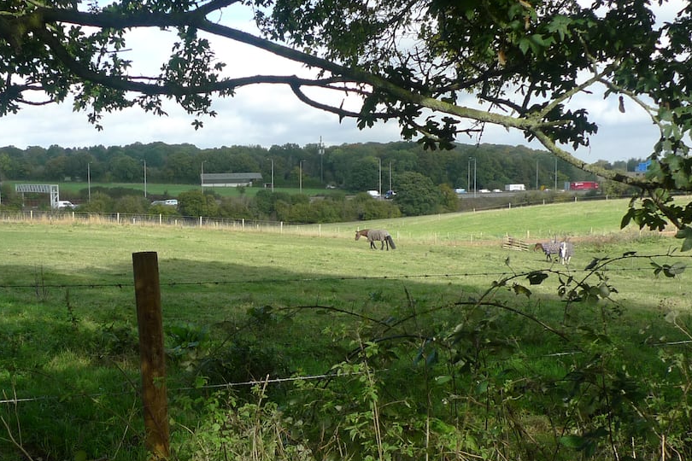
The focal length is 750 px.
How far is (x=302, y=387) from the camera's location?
4.77m

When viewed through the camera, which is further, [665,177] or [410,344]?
[410,344]

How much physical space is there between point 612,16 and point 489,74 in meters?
0.93

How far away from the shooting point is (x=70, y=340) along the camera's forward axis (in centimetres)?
812

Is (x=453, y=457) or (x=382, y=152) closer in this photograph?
(x=453, y=457)

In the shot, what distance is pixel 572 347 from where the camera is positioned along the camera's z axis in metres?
5.71

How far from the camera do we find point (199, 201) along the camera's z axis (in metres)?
32.1

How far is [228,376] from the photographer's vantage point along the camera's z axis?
5416mm

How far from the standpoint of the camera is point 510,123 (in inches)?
216

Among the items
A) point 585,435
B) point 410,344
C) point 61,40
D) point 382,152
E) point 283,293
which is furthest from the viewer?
point 382,152

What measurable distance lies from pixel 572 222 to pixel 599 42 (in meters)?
30.6

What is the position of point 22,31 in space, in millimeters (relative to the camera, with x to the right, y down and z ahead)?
(-2517, -1558, 5616)

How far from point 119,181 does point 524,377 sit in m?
21.9

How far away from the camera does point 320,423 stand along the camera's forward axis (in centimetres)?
470

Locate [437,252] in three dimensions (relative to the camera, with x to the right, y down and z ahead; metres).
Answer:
(3.50, 0.90, 30.43)

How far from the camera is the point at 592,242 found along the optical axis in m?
29.8

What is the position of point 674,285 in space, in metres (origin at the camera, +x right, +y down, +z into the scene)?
(7.56, 1.34, 18.82)

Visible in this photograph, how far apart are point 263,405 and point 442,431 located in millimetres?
1094

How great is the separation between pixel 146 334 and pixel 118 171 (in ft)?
70.6

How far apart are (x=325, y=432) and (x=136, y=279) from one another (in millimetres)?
1797

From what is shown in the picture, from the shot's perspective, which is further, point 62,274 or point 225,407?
point 62,274

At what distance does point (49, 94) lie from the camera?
296 inches

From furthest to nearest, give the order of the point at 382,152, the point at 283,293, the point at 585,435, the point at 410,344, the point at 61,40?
the point at 382,152, the point at 283,293, the point at 61,40, the point at 410,344, the point at 585,435
